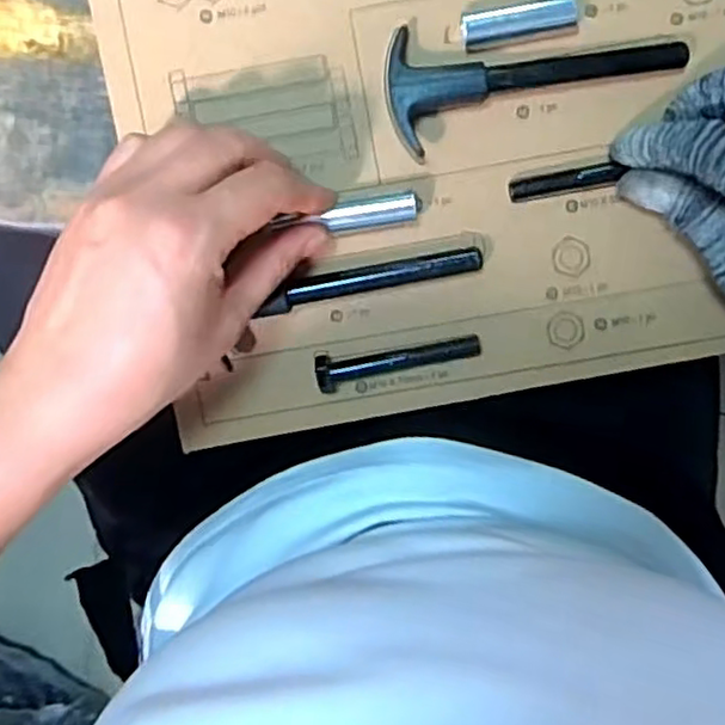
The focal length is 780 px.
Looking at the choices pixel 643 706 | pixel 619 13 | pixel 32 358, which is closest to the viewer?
pixel 643 706

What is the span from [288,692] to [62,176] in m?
0.253

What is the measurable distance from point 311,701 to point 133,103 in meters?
0.260

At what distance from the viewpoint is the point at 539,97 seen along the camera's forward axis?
34.0cm

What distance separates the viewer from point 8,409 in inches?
11.57

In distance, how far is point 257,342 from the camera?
37.0 centimetres

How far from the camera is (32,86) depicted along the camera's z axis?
35.8cm

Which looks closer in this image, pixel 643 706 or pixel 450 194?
pixel 643 706

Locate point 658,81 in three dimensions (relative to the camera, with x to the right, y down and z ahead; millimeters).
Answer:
(131, -125, 329)

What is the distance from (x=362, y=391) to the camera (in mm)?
371

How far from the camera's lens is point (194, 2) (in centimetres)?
34.2

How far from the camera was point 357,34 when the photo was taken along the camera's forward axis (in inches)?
13.41

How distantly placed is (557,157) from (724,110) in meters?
0.072

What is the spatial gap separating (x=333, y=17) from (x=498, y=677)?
10.79 inches

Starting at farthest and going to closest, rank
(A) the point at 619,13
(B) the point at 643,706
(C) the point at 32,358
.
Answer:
(A) the point at 619,13 > (C) the point at 32,358 > (B) the point at 643,706

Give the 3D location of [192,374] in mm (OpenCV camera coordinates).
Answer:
(-64, 3, 303)

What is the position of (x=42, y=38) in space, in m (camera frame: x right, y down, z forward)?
(-0.147, -0.150, 0.354)

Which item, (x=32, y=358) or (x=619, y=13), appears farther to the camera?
(x=619, y=13)

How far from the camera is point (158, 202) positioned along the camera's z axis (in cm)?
28.4

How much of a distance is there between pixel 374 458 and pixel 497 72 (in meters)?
0.201

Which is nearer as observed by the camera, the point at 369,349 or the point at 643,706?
the point at 643,706

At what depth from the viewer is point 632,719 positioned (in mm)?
224

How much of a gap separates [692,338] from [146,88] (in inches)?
10.83
